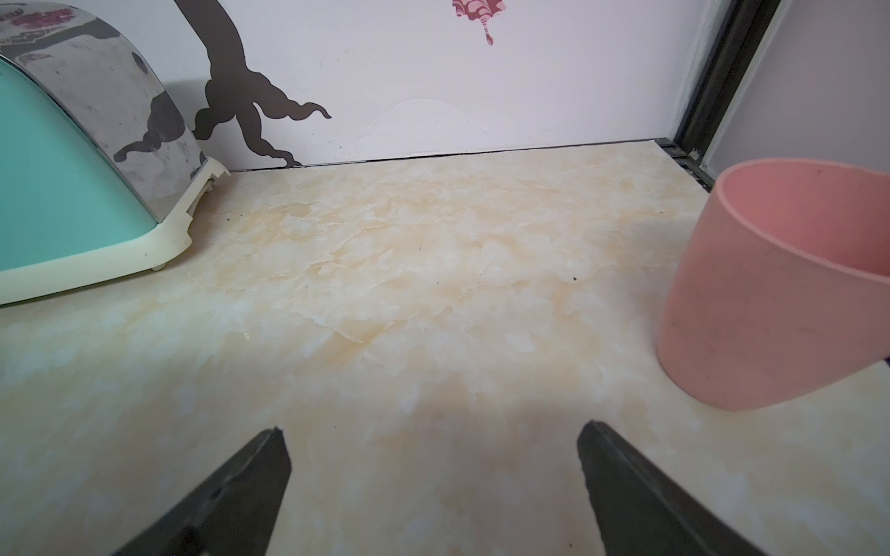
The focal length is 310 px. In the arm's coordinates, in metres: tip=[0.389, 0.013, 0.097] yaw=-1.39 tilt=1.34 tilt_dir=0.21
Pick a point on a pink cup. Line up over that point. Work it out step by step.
Pink cup: pixel (777, 315)
Going straight down, the gripper lands at: (452, 524)
Error right in the picture ≈ 0.135 m
Error up in the picture ≈ 0.043 m
Picture right, in the arm's axes = (cos(yaw), sin(yaw)) = (cos(-1.39), sin(-1.39)) = (0.180, -0.984)
Picture up, in the arm's axes = (-sin(yaw), cos(yaw)) = (0.984, 0.180)
Move = error right · picture right + error up · picture up = 0.135 · (0.180, -0.984) + 0.043 · (0.984, 0.180) = (0.067, -0.125) m
New position = tip + move = (0.389, 0.013) + (0.067, -0.125) = (0.456, -0.112) m
Distance to move = √(0.067² + (-0.125)²) = 0.142 m
Lined up before the move (within 0.02 m)? 0.142 ≥ 0.02, so no
